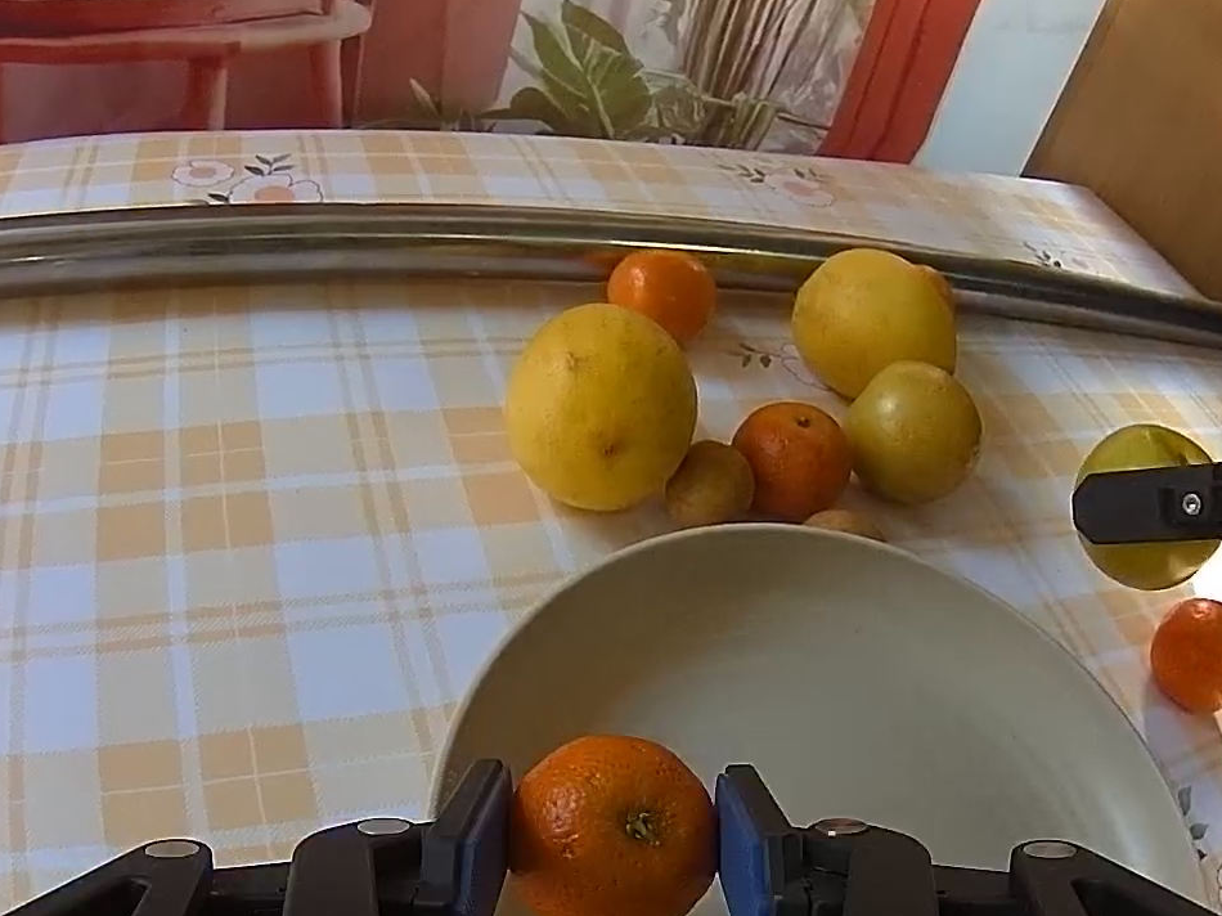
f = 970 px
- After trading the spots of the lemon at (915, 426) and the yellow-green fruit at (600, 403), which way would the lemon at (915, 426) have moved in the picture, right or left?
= left
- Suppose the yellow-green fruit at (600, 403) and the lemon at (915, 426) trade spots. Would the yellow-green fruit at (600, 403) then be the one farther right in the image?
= yes
